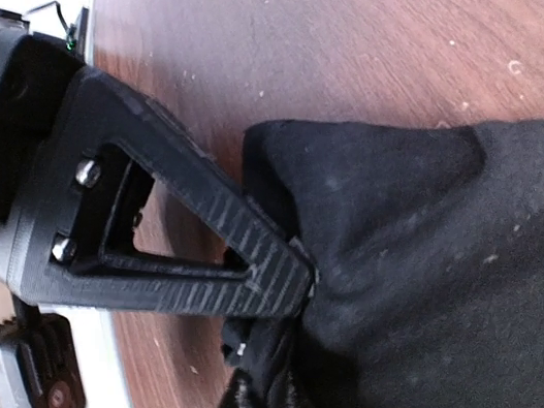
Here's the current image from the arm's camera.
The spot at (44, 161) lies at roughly 7.3 centimeters from the camera.
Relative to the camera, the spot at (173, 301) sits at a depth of 8.5 centimeters.
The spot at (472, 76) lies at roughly 7.3 centimeters from the camera.
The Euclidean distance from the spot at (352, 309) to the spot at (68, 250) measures 7.3 centimeters.
